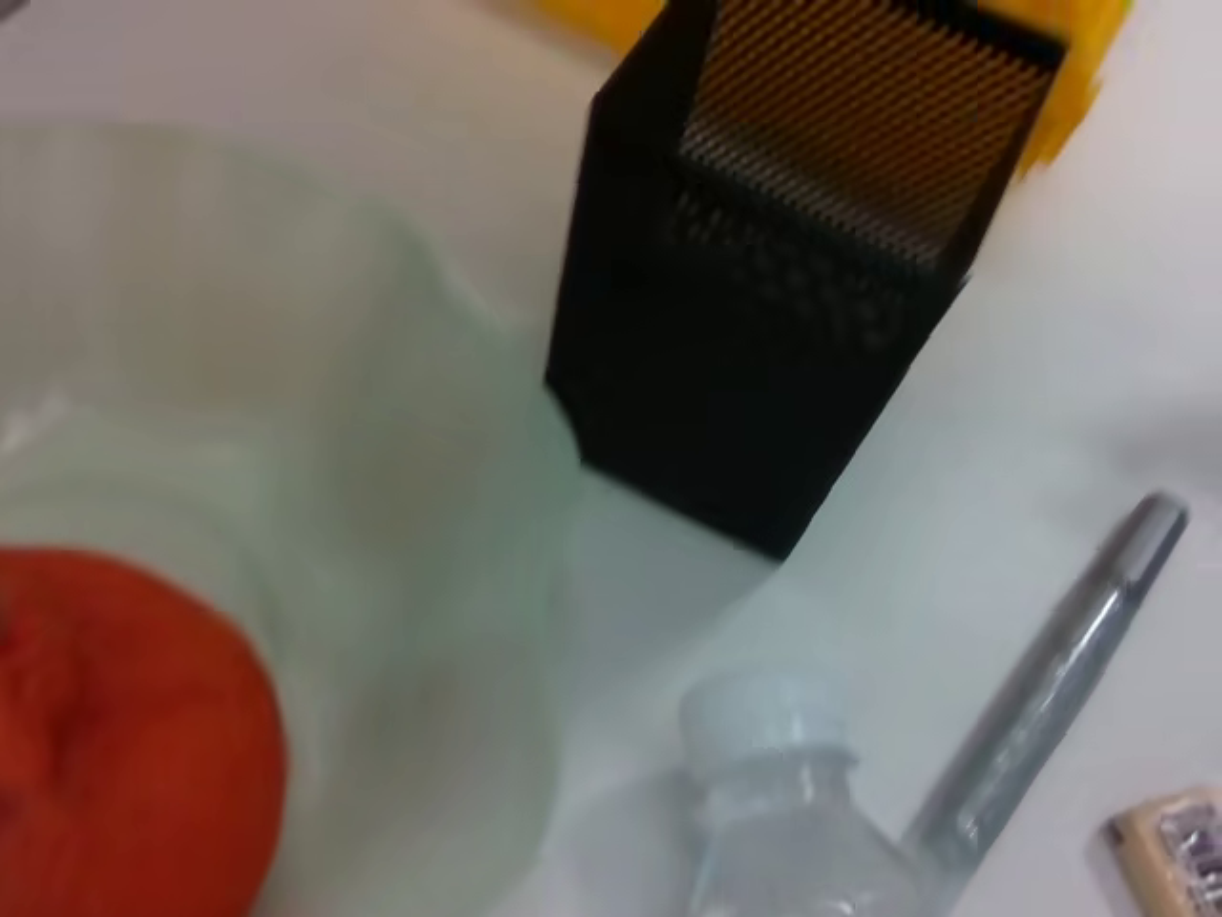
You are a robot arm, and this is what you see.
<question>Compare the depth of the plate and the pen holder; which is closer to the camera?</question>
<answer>pen holder</answer>
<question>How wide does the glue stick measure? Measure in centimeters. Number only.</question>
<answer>2</answer>
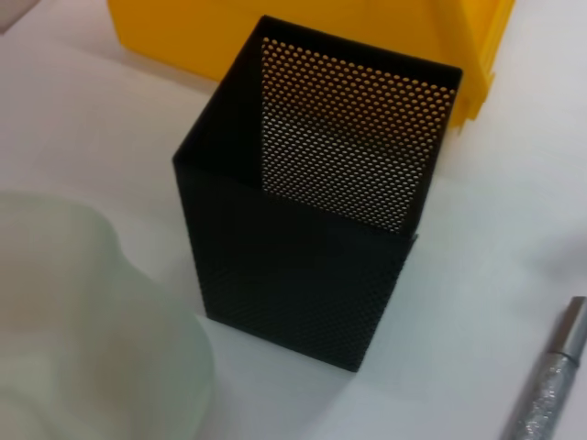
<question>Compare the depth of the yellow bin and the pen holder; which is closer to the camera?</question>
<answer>pen holder</answer>
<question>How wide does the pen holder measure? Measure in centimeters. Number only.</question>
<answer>7</answer>
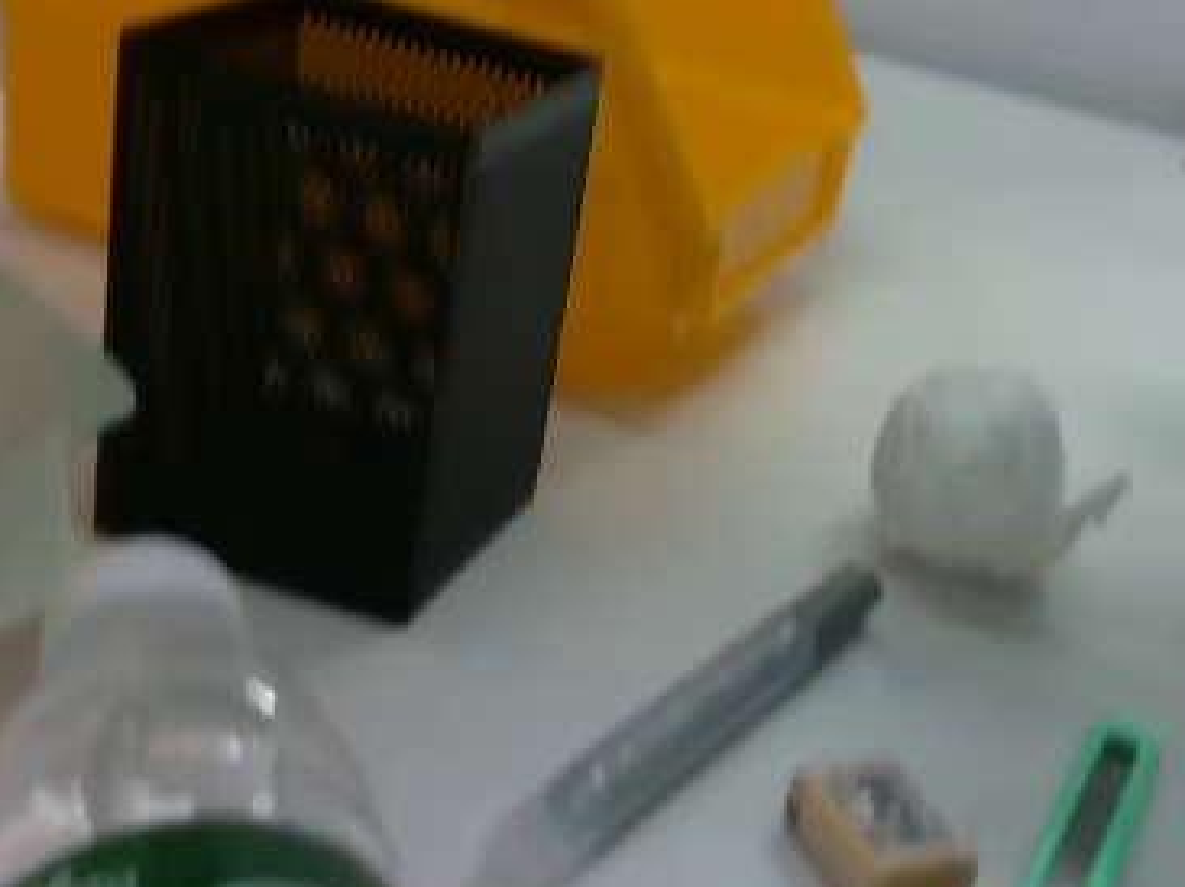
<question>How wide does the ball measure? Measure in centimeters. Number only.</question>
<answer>5</answer>
